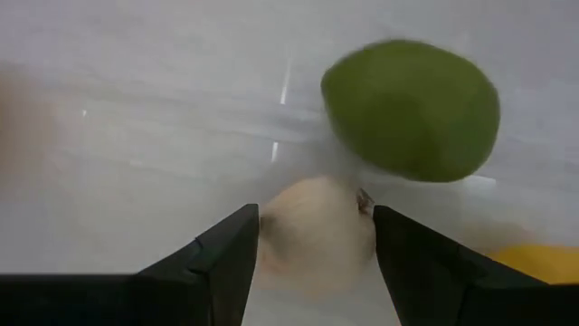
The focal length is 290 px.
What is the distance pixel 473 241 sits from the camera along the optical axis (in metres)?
0.126

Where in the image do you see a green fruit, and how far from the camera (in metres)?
(412, 108), 0.090 metres

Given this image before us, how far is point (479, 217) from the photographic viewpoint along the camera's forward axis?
0.126 meters

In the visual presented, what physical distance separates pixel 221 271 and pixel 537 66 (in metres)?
0.148

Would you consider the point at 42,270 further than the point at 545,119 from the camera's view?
Yes

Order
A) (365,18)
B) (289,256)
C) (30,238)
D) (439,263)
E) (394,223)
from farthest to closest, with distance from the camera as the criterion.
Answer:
(30,238) > (365,18) > (289,256) > (394,223) > (439,263)

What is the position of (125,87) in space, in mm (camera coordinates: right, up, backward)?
(-83, 38, -144)

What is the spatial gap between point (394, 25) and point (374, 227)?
8.9 cm

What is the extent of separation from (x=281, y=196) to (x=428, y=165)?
0.178 ft

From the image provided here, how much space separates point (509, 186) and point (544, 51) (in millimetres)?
59

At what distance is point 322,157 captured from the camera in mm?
134

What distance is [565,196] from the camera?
0.122 meters

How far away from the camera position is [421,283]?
0.248 ft

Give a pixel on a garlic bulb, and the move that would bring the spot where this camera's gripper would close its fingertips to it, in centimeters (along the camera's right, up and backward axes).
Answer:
(316, 237), offset (-0.2, -0.8, 0.2)

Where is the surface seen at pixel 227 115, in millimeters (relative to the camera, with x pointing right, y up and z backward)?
(-30, 23, -139)

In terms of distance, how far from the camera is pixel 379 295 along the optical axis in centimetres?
13.1

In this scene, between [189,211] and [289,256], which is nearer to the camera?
[289,256]

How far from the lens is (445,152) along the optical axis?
90mm

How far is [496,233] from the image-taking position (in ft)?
0.411
